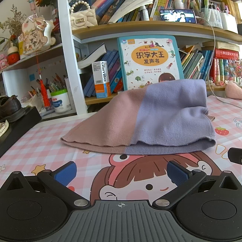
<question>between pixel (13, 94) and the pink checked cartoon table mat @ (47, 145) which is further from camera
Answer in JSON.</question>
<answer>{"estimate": "pixel (13, 94)"}</answer>
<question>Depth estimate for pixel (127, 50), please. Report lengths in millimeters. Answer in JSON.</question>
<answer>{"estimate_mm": 485}</answer>
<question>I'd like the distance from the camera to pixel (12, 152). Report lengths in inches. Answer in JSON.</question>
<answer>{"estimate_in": 12.1}</answer>
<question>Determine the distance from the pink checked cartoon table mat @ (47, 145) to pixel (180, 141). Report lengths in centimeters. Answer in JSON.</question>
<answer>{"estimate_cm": 31.5}</answer>
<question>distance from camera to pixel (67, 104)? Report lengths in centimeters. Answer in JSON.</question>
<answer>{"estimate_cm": 57.9}</answer>
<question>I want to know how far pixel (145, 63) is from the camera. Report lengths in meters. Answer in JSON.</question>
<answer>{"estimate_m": 0.492}</answer>
